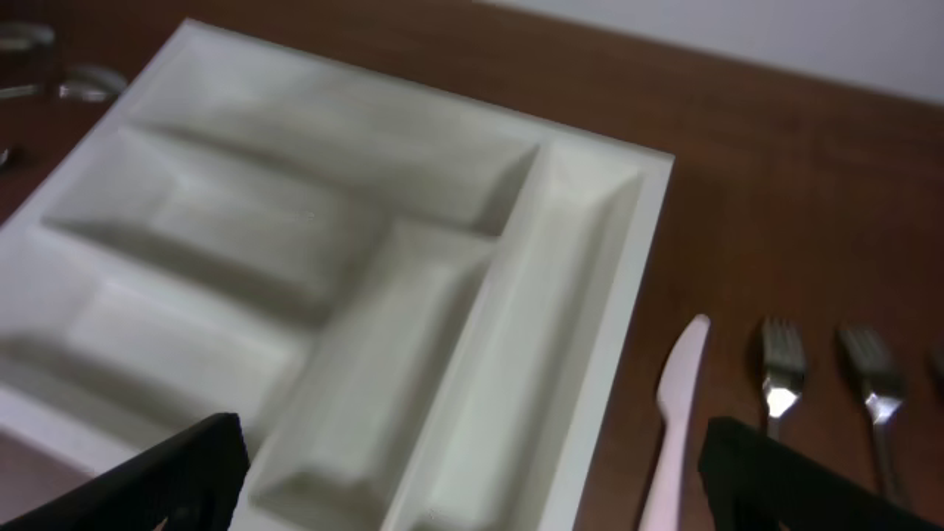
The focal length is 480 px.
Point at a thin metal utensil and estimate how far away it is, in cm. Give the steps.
Pixel: (785, 360)
Endpoints: (764, 378), (804, 377)
Size in the image = √((804 - 764)² + (378 - 377)²) = 40 px
True size ≈ 2.6 cm
Distance = focal length × true size / size in the image = 480 × 2.6 / 40 = 31.2 cm
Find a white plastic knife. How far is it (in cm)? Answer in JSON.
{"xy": [680, 373], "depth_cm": 33.2}
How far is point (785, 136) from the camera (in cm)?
42.6
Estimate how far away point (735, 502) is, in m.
0.083
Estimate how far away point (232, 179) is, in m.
0.378
